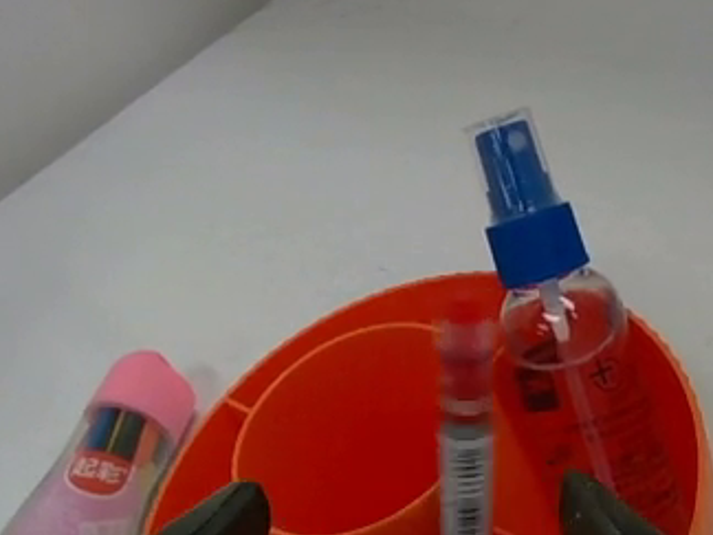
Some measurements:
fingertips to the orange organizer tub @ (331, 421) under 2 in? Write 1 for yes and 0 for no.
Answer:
0
